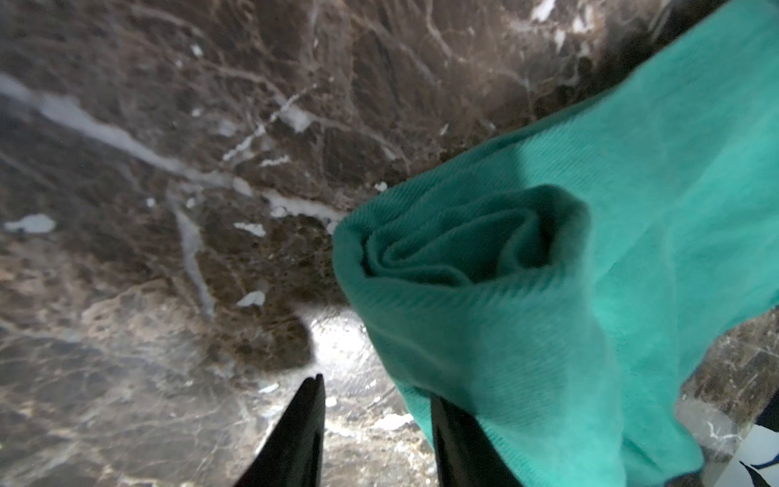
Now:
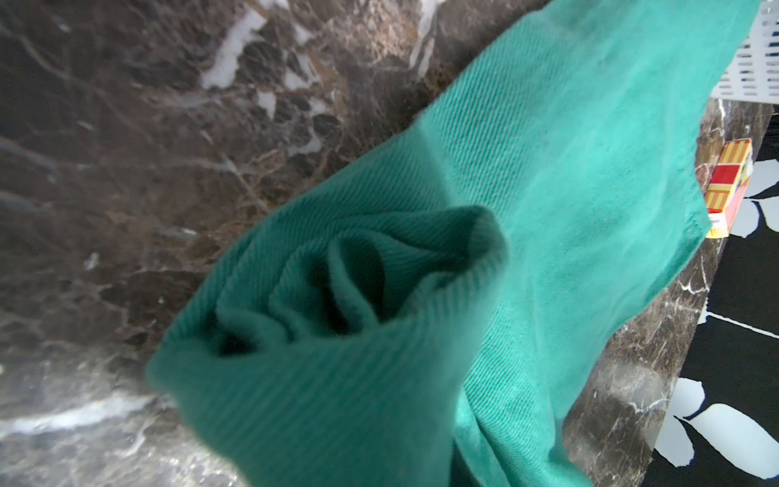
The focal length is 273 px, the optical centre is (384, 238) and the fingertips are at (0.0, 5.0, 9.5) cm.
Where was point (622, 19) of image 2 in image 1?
out of view
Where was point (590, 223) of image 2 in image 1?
[737, 210]
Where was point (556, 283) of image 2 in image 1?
[691, 262]
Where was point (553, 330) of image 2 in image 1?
[681, 306]
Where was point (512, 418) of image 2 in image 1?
[646, 373]
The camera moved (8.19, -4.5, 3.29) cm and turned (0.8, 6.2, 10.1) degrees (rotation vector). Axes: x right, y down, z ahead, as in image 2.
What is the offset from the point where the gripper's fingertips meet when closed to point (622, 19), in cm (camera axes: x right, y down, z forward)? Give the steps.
Match in image 1: out of view, so can't triangulate
Estimated depth: about 13.2 cm
Right of the camera: about 11.6 cm
Down from the camera: about -9.9 cm
Offset = (right, down, depth) - fingertips = (11.6, -9.9, 13.2) - (0.0, 5.0, 9.5) = (11.6, -14.9, 3.7) cm
Between the fingers? no
